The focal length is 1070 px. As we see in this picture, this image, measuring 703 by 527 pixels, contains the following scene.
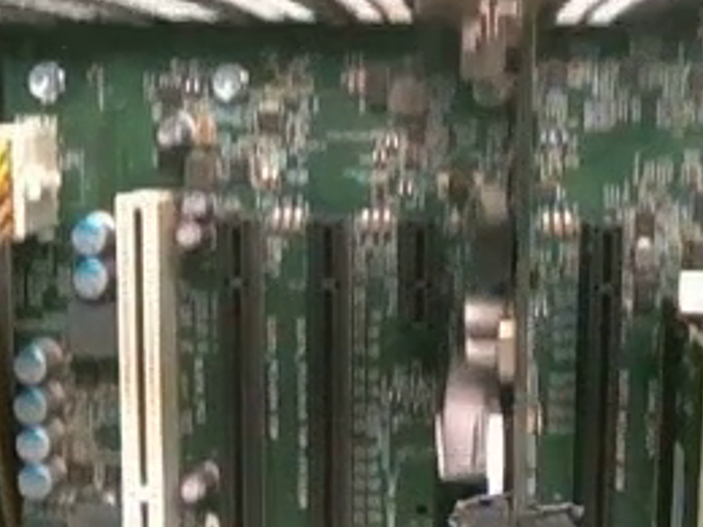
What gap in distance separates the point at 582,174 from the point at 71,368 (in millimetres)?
127

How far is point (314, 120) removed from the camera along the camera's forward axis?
244 mm

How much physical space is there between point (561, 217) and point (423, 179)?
1.28 inches

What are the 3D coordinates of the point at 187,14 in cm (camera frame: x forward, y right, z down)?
(22.6, -3.4, -5.2)

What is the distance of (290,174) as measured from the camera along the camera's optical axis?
24.6cm

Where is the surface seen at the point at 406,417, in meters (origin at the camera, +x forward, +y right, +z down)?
(0.250, 0.013, 0.036)

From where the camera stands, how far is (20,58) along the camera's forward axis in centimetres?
24.9

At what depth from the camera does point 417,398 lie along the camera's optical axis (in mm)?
249

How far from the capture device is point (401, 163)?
0.796ft

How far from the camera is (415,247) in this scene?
0.777ft

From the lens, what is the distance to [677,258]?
238 millimetres

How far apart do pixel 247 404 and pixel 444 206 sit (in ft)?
0.212

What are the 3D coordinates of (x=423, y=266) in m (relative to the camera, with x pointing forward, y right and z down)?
(0.237, 0.016, 0.001)

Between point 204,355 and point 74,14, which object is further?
point 204,355

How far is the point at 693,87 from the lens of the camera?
0.759ft

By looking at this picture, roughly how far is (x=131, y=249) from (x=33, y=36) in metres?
0.055

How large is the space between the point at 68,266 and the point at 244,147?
1.96 inches

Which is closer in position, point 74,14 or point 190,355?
point 74,14

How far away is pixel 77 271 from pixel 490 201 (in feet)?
0.310

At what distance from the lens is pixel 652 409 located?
24.3 cm

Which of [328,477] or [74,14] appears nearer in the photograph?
[74,14]
